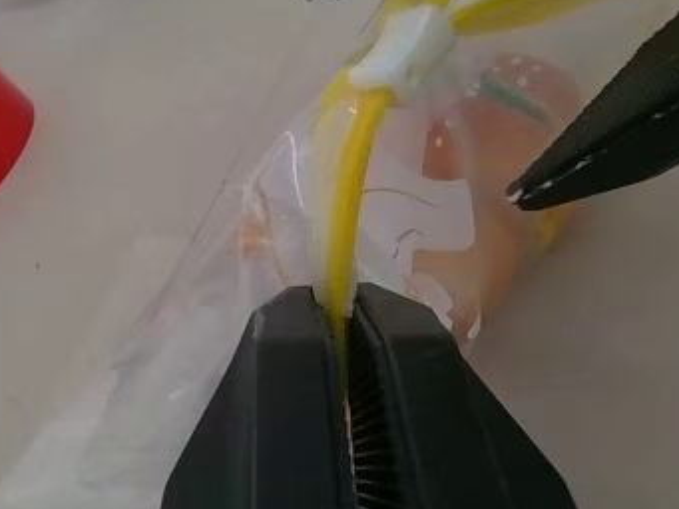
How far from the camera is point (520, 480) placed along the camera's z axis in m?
0.07

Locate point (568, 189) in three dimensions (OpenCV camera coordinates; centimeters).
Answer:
(3.2, -0.9, 11.6)

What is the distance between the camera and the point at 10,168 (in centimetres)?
40.4

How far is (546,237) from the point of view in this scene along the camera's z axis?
0.660ft

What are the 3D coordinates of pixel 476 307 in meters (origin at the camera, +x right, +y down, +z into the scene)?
(0.032, 0.013, 0.191)

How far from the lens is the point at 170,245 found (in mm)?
293

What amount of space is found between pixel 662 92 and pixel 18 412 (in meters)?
0.25

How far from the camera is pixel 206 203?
0.30 m

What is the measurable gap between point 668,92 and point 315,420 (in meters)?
0.06

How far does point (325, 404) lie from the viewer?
7.0 centimetres

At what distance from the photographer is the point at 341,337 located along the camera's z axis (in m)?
0.09

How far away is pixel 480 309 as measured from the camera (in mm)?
194
